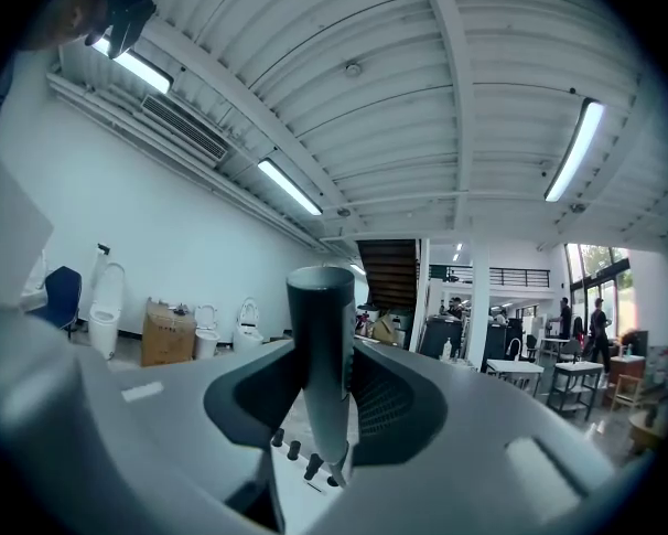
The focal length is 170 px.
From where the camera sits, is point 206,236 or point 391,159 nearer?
point 391,159

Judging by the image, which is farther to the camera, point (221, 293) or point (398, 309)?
point (398, 309)

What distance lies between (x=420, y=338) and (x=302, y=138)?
3.544m

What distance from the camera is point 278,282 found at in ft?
11.753

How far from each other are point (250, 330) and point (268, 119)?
3174 millimetres

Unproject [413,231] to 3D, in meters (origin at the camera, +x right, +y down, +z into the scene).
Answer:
(1.401, -0.628, 2.727)

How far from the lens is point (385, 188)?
2.141 meters

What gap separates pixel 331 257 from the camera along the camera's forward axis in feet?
17.466

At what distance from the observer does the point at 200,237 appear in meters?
2.152

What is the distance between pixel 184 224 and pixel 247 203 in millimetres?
1055

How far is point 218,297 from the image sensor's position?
8.117 ft

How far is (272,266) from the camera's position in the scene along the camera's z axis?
11.262 feet

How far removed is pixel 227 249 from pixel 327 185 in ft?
6.567

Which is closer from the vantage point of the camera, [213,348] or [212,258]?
[213,348]

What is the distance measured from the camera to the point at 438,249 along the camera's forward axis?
6778mm

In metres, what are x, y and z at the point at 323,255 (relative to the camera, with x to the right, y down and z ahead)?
(-0.315, -0.366, 4.970)

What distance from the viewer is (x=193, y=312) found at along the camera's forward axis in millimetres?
2086
